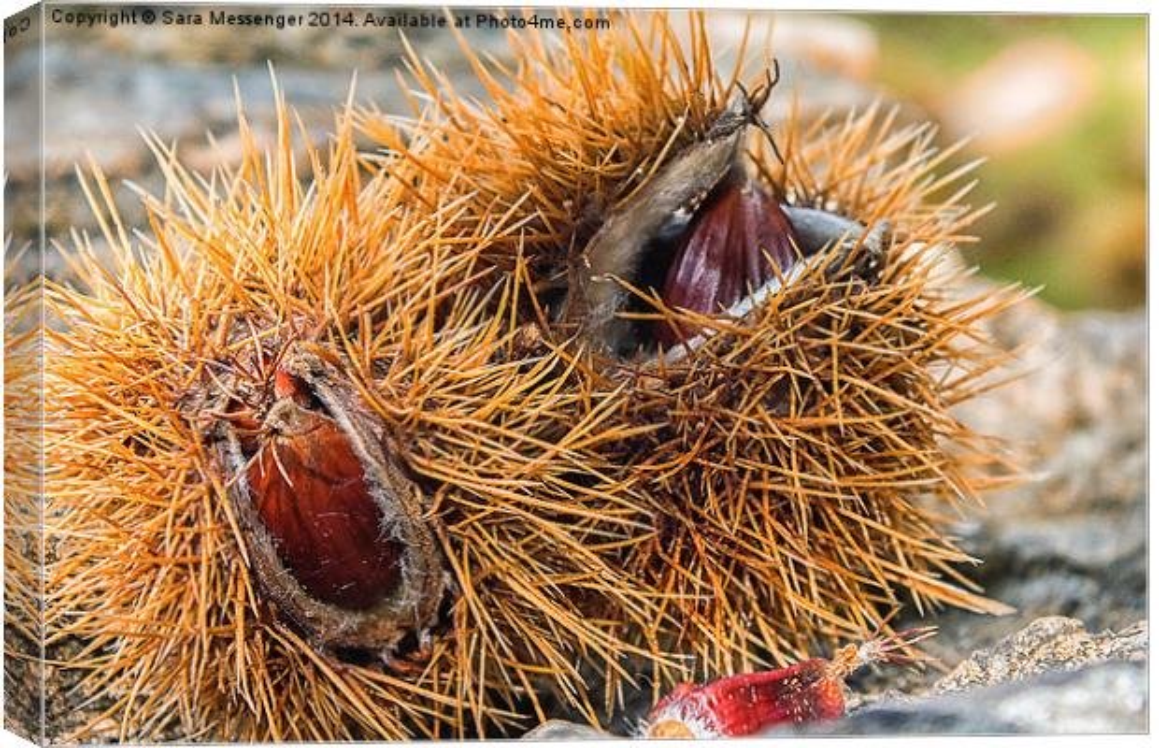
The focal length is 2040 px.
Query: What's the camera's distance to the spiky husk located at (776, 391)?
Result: Roughly 22.3 centimetres.
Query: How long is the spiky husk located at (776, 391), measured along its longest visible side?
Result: Roughly 7.5 centimetres.
